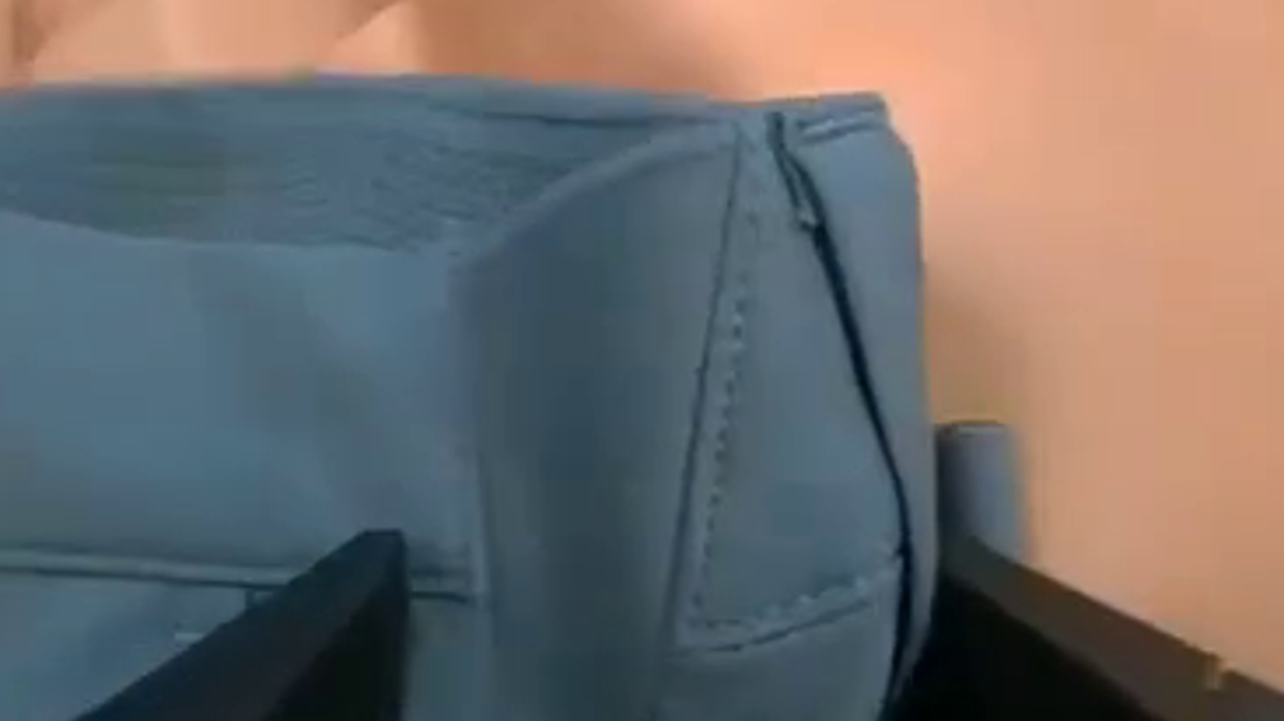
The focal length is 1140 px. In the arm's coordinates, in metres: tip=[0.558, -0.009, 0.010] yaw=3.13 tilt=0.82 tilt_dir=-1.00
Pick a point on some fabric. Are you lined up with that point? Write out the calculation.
Fabric: pixel (750, 453)
Going straight down, the gripper lands at: (668, 575)
Error right in the image: about 0.011 m
Error up in the image: about 0.010 m
Image right, in the arm's axes = (cos(yaw), sin(yaw)) = (cos(3.13), sin(3.13)) = (-1.000, 0.012)
Image up, in the arm's axes = (-sin(yaw), cos(yaw)) = (-0.012, -1.000)
Move = error right * image right + error up * image up = 0.011 * (-1.000, 0.012) + 0.010 * (-0.012, -1.000) = (-0.011, -0.010) m
New position = tip + move = (0.558, -0.009) + (-0.011, -0.010) = (0.547, -0.019) m
Length of the move = sqrt((-0.011)^2 + (-0.010)^2) = 0.015 m
Lined up (within 0.02 m)? 0.015 < 0.02, so yes
